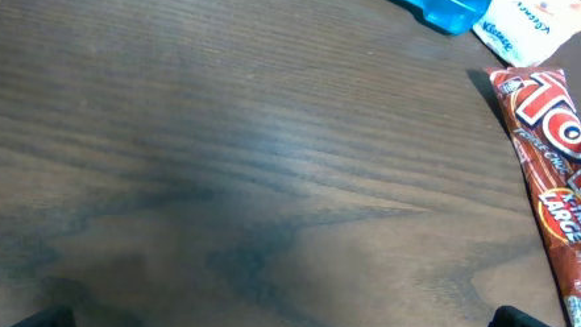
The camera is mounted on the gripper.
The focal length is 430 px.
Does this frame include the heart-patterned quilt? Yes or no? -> No.
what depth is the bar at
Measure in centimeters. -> 23.5 cm.
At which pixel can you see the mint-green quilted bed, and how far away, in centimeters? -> Not visible.
